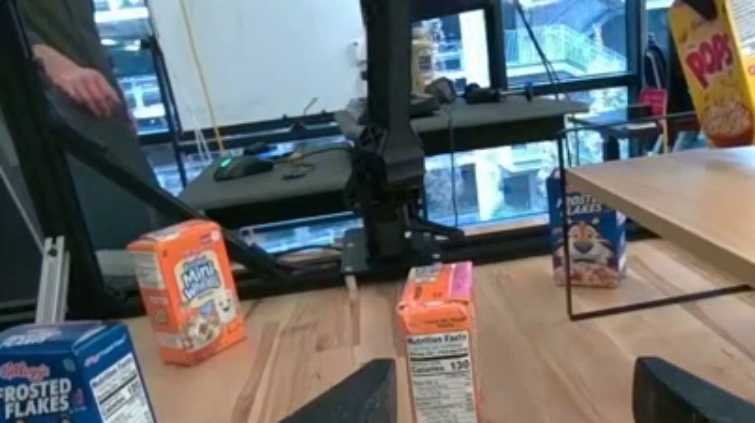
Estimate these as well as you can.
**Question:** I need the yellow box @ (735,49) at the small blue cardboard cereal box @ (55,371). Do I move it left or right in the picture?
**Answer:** left

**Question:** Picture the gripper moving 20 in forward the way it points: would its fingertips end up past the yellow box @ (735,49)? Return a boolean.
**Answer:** True

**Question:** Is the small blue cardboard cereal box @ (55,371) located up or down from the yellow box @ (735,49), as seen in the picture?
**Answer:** down

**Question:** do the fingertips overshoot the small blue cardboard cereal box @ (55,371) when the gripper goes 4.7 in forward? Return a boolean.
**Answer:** False

